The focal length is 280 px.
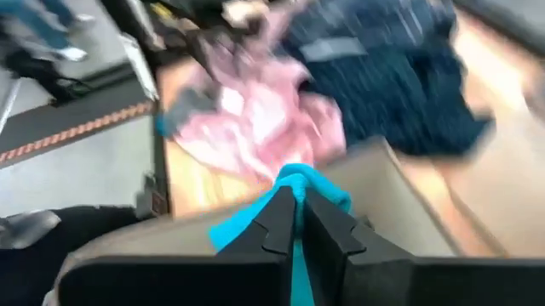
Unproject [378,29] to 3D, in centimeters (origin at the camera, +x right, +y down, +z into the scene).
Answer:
(18.8, -21.8, 48.4)

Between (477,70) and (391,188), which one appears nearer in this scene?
(391,188)

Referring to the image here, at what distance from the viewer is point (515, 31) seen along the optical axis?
532 mm

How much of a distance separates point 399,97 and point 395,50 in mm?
83

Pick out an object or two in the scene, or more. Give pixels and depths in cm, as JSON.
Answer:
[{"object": "teal cloth", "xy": [297, 180], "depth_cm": 9.9}]

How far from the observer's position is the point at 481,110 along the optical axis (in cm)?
46.4

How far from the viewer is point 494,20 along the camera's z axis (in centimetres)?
56.1

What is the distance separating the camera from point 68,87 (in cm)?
70.3

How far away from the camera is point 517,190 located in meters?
0.289

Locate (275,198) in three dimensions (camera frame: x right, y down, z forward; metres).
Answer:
(0.001, 0.015, 0.089)

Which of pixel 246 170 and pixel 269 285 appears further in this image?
pixel 246 170

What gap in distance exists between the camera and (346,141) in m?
0.424

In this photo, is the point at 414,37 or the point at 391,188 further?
the point at 414,37

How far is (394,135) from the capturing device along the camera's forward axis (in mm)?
418

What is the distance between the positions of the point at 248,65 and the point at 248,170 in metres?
0.229

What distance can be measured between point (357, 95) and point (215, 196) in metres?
0.284

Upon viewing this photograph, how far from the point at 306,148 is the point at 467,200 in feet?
0.749

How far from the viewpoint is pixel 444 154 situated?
0.427 metres
